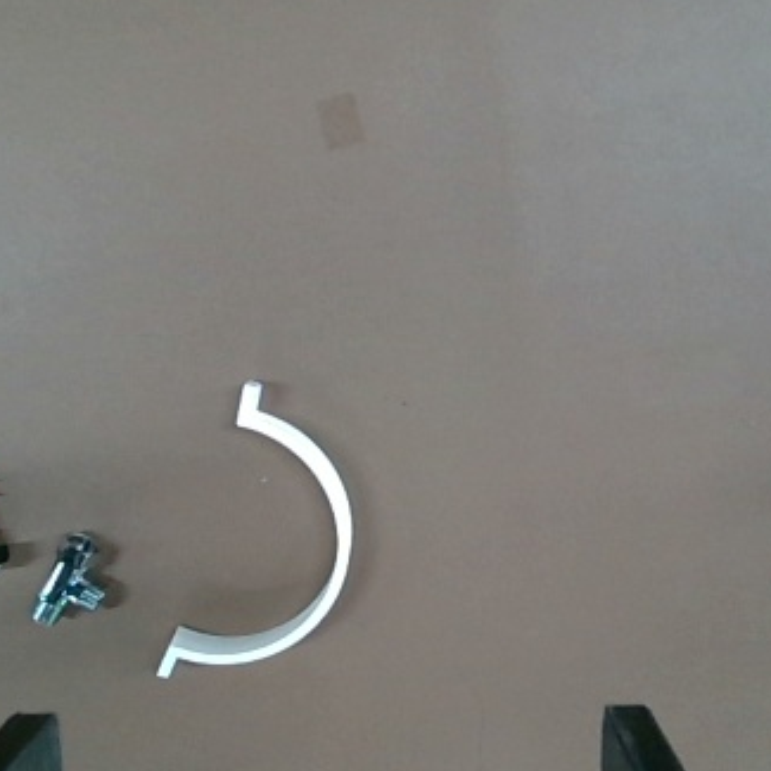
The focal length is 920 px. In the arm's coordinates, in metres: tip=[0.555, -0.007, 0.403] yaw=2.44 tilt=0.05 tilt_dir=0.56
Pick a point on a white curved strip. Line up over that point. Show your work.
White curved strip: pixel (193, 646)
Spot straight below the gripper: (388, 394)
Gap right in the image ≈ -0.127 m
Gap up in the image ≈ -0.158 m
Image right, in the arm's axes = (cos(yaw), sin(yaw)) = (cos(2.44), sin(2.44)) = (-0.764, 0.645)
Image up, in the arm's axes = (-sin(yaw), cos(yaw)) = (-0.645, -0.764)
Move = gap right × image right + gap up × image up = -0.127 × (-0.764, 0.645) + (-0.158) × (-0.645, -0.764) = (0.199, 0.039) m
New position = tip + move = (0.555, -0.007) + (0.199, 0.039) = (0.754, 0.032) m
Distance to move = √(0.199² + 0.039²) = 0.203 m
Lined up before the move (within 0.02 m)? 0.203 ≥ 0.02, so no
